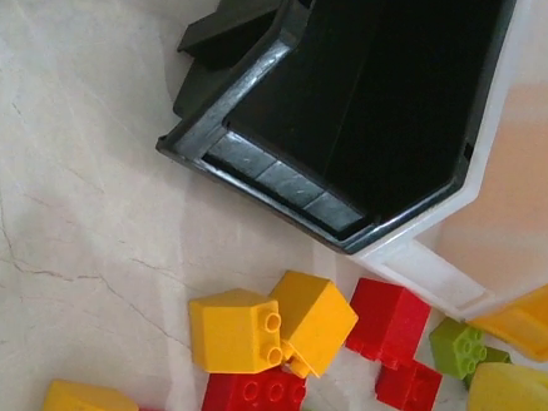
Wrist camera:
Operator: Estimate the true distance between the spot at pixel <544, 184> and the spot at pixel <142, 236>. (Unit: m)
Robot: 0.251 metres.
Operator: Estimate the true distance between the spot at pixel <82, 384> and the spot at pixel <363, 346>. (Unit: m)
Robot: 0.161 metres.
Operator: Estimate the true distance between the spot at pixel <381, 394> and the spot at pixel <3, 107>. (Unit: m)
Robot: 0.273 metres.
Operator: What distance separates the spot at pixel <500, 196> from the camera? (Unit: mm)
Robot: 340 millimetres.
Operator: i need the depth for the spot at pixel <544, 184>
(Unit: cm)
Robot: 32.3 centimetres.
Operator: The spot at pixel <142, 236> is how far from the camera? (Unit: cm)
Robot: 21.4 centimetres.
